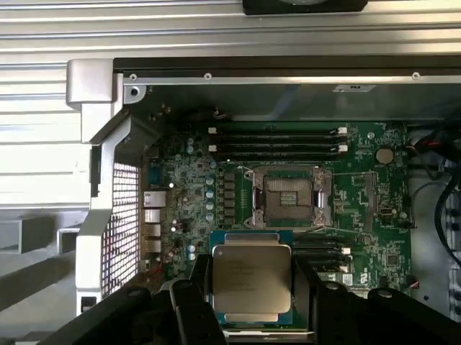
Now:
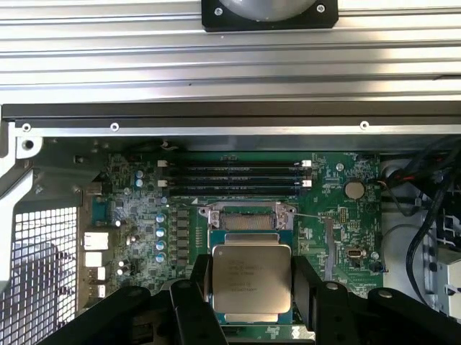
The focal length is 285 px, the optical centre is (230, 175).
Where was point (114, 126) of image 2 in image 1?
[207, 75]
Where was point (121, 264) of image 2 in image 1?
[174, 222]
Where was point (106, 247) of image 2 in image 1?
[164, 204]
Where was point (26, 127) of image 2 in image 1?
[133, 77]
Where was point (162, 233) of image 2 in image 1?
[211, 195]
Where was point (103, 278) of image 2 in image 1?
[158, 234]
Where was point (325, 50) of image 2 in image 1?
[354, 31]
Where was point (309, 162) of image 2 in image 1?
[345, 129]
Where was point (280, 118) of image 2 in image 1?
[345, 69]
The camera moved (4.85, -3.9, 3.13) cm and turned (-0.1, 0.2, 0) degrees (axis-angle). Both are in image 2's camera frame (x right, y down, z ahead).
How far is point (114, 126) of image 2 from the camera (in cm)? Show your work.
In image 1: (207, 75)
Lens distortion: small
With the camera's turn undone = (207, 75) rotated by (0.1, -0.2, 0) degrees = (206, 74)
Shift in x = 206 - 114 = 92 px
Pixels from centre = 206 - 230 = -24 px
Depth = (focal length × move right - pixels from centre × move ahead) / shift = (285 × 4.85 - (-24) × 3.13) / 92 = (1382.25 - (-75.12)) / 92 = 1457.37 / 92 = 15.8 cm
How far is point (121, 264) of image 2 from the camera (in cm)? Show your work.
In image 1: (174, 222)
Lens distortion: small
With the camera's turn undone = (174, 222) rotated by (0.1, -0.2, 0) degrees = (173, 222)
Shift in x = 173 - 121 = 52 px
Pixels from centre = 173 - 230 = -57 px
Depth = (focal length × move right - pixels from centre × move ahead) / shift = (285 × 4.85 - (-57) × 3.13) / 52 = (1382.25 - (-178.41)) / 52 = 1560.66 / 52 = 30.0 cm
